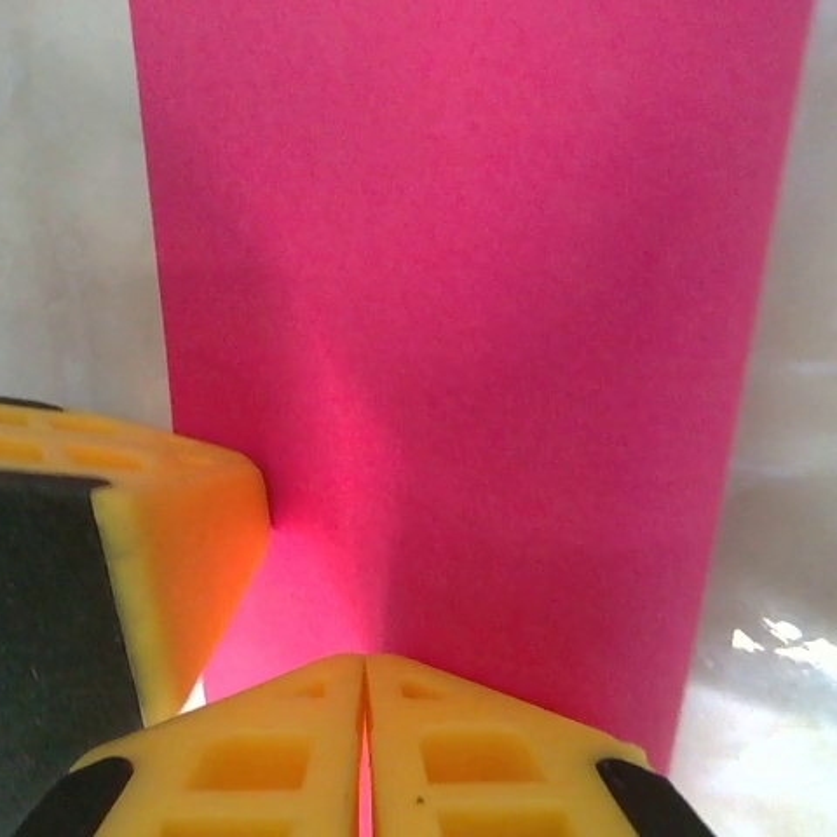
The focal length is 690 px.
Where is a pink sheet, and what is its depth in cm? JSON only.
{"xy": [464, 227], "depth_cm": 8.7}
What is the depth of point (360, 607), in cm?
11.2
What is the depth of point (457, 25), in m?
0.080
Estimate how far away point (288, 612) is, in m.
0.121
